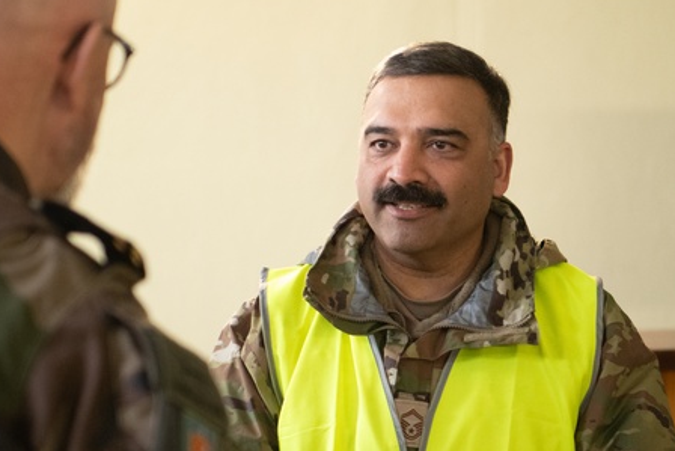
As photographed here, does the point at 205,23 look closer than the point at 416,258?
No

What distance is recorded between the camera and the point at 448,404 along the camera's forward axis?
220 cm

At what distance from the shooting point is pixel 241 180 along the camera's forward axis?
3574 mm

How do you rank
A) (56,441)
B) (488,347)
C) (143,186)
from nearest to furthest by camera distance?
(56,441)
(488,347)
(143,186)

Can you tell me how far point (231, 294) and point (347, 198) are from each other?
14.6 inches

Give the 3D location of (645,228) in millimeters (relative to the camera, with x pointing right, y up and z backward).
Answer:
(812, -9, -4008)

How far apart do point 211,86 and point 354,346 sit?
140cm

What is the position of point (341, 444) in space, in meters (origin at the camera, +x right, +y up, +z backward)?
(0.01, -0.32, -2.21)

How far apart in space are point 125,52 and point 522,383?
1046mm

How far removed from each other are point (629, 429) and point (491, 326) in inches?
9.8

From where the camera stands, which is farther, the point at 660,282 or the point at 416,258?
the point at 660,282

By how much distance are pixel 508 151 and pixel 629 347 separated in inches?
15.5

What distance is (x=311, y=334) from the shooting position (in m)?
2.28

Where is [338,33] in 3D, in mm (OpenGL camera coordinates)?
(1, 460, -3638)

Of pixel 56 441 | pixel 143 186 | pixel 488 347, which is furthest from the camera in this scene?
pixel 143 186

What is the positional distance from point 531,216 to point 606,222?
0.75 ft

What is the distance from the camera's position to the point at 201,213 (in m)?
3.53

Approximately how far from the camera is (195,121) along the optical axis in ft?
11.5

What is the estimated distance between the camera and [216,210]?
3550 mm

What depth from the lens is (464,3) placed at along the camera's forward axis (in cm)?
378

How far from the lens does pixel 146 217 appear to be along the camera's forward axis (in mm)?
3479

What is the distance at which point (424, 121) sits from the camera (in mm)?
2377

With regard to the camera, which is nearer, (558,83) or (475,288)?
(475,288)
